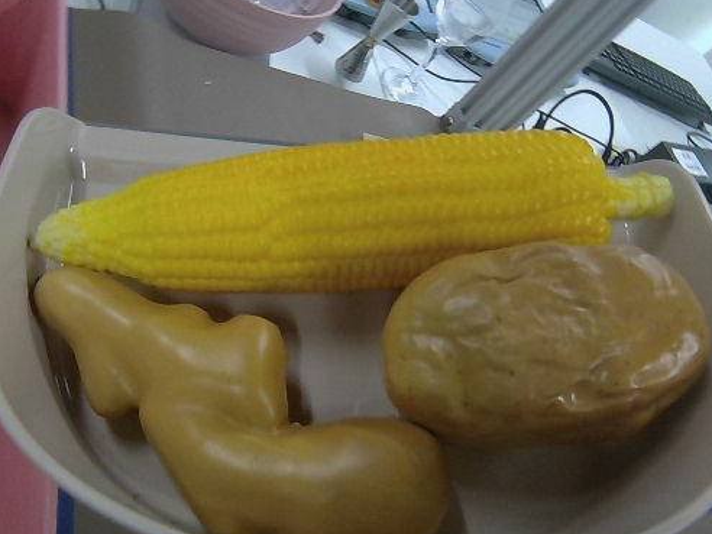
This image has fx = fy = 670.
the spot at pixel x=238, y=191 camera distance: 0.180m
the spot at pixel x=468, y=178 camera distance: 0.183m
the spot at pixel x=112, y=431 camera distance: 0.169m
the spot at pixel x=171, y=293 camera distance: 0.186m
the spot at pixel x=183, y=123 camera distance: 0.492m
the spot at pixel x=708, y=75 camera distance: 1.552m
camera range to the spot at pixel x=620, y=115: 1.147m
